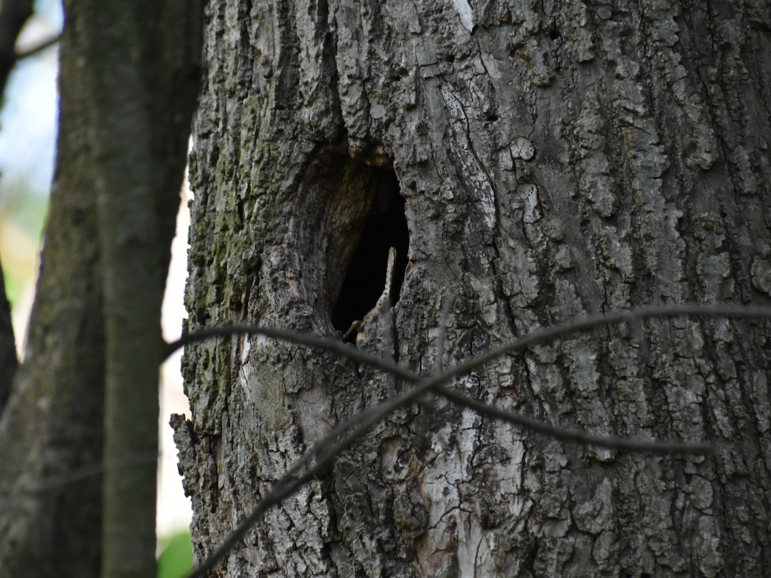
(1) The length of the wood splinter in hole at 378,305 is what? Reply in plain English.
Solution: 63 millimetres.
